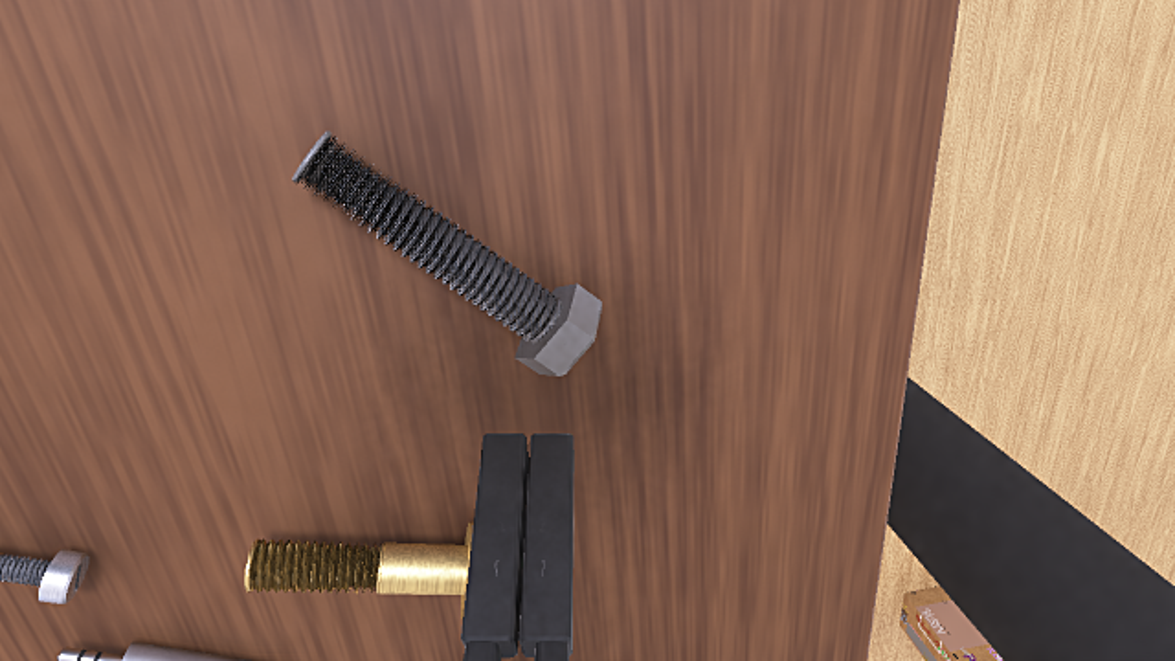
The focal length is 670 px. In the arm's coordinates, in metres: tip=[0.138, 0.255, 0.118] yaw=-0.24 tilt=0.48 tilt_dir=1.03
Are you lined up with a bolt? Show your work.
Bolt: at (459, 261)
Spot straight below the gripper: (516, 359)
Gap right in the picture: about -0.011 m
Gap up in the picture: about 0.029 m
Picture right, in the arm's axes = (cos(yaw), sin(yaw)) = (cos(-0.24), sin(-0.24)) = (0.971, -0.238)
Picture up, in the arm's axes = (-sin(yaw), cos(yaw)) = (0.238, 0.971)
Move = gap right * picture right + gap up * picture up = -0.011 * (0.971, -0.238) + 0.029 * (0.238, 0.971) = (-0.004, 0.031) m
Target = tip + move = (0.138, 0.255) + (-0.004, 0.031) = (0.134, 0.286) m
Distance to move = sqrt((-0.004)^2 + 0.031^2) = 0.031 m
Lined up (within 0.02 m)? 0.031 >= 0.02, so no
